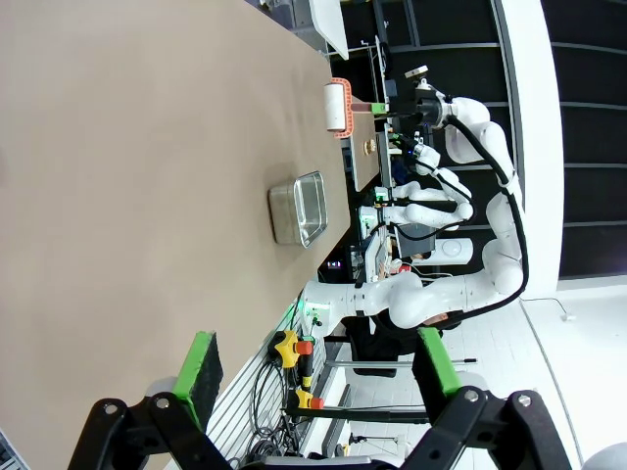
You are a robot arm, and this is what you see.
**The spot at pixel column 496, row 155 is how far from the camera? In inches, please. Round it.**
About 30 in

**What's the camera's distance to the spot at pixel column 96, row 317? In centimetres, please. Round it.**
About 27 cm

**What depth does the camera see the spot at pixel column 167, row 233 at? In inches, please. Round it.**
About 14 in

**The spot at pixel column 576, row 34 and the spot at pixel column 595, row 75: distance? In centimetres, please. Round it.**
About 59 cm

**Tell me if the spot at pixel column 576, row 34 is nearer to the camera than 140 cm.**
No

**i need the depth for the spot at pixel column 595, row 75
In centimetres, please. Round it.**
About 315 cm

